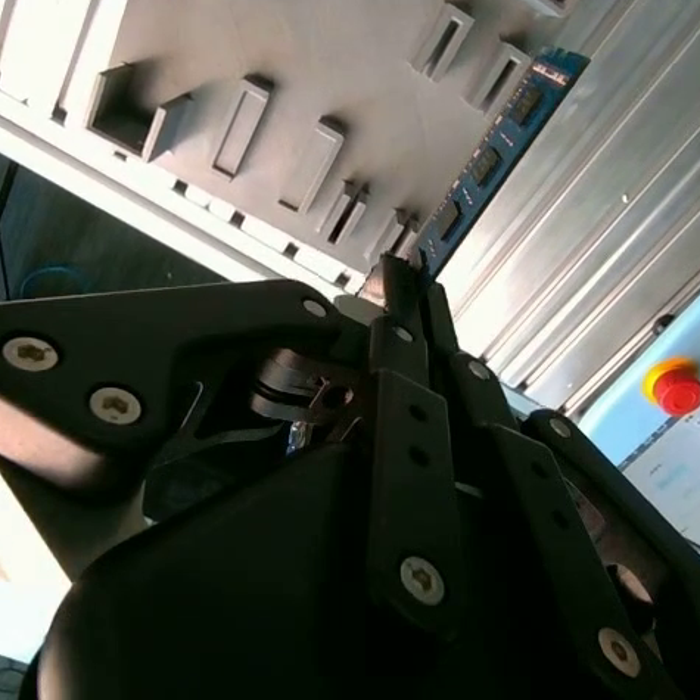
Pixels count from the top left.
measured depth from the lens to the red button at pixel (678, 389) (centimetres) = 36.3
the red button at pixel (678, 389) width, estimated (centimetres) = 2.7
